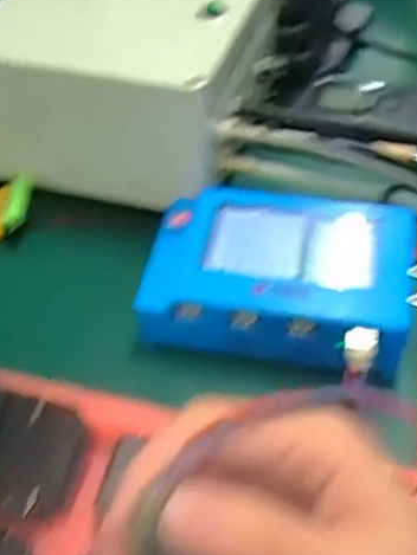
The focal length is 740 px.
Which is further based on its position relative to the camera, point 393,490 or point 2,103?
point 2,103

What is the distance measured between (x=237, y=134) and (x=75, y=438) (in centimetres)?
20.8

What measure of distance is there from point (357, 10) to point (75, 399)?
429mm

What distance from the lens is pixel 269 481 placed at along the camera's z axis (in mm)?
216

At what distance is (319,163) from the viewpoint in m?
0.462

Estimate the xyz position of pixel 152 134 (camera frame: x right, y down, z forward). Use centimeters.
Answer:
(-3.2, -8.1, 41.9)

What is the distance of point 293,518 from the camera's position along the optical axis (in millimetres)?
212

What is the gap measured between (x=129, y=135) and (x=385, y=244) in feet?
0.511

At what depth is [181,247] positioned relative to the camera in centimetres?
40.7

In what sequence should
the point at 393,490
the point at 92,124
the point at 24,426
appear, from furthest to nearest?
the point at 92,124
the point at 24,426
the point at 393,490

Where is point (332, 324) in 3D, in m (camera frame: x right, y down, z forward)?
(0.061, 0.024, 0.369)

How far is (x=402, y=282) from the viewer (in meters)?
0.399

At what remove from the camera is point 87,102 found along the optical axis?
41.5 cm

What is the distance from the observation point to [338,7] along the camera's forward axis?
620mm

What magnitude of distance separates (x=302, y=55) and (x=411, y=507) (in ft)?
1.217

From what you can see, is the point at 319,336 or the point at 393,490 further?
the point at 319,336

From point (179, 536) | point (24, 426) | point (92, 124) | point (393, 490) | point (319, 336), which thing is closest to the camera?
point (179, 536)

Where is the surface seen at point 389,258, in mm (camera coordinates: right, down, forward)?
(97, -10, 407)

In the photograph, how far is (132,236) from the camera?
0.487 m

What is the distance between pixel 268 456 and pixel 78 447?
5.41 inches

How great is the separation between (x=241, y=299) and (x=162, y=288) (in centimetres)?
4.3

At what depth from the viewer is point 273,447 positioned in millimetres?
220

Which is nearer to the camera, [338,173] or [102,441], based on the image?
[102,441]
